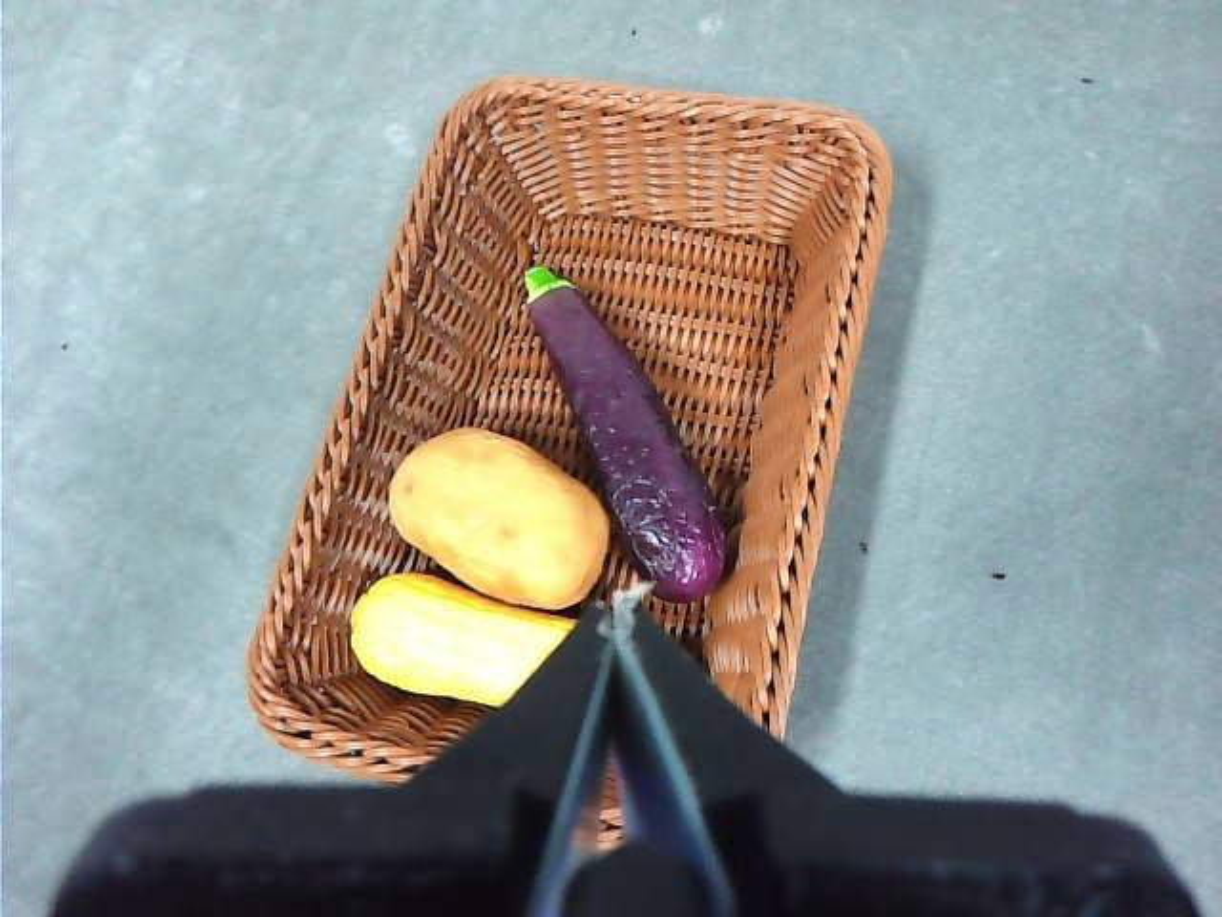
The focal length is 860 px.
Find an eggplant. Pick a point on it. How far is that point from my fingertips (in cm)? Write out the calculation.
Where the fingertips would meet: at (625, 622), depth ≈ 13.4 cm
Eggplant: at (631, 440), depth ≈ 33.2 cm
Ahead = object depth - fingertip depth = 33.2 - 13.4 = 19.8 cm
Right of the fingertips ≈ 0.2 cm
Down from the fingertips ≈ -3.2 cm
Total distance = sqrt(ahead^2 + right^2 + down^2) = sqrt(19.8^2 + 0.2^2 + (-3.2)^2) = 20.1 cm
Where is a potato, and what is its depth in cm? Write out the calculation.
Location: (499, 518)
Edge pixels: (407, 455), (594, 580)
Span in pixels = sqrt((594 - 407)^2 + (580 - 455)^2) = 225 px
Actual span ≈ 8.6 cm
Distance from the camera = focal length * actual span / span in pixels = 860 * 8.6 / 225 = 32.9 cm
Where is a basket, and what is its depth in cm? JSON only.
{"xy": [812, 287], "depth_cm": 36.3}
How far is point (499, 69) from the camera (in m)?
0.45
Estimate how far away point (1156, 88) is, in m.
0.40
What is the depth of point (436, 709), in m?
0.33
